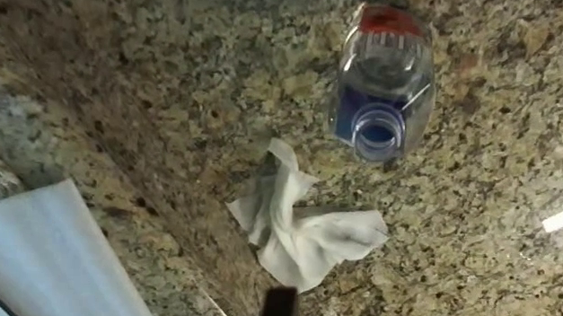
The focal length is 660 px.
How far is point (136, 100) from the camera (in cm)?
55.4
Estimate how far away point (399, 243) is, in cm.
62.6
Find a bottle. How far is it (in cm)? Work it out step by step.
Pixel: (390, 75)
Endpoints: (338, 76), (435, 94)
Size in the image = √((435 − 338)² + (94 − 76)²) = 99 px
Physical size ≈ 7.0 cm
Depth = focal length × physical size / size in the image = 660 × 7.0 / 99 = 46.7 cm
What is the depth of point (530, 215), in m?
0.602
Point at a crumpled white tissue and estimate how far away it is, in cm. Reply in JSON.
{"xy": [305, 232], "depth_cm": 60.5}
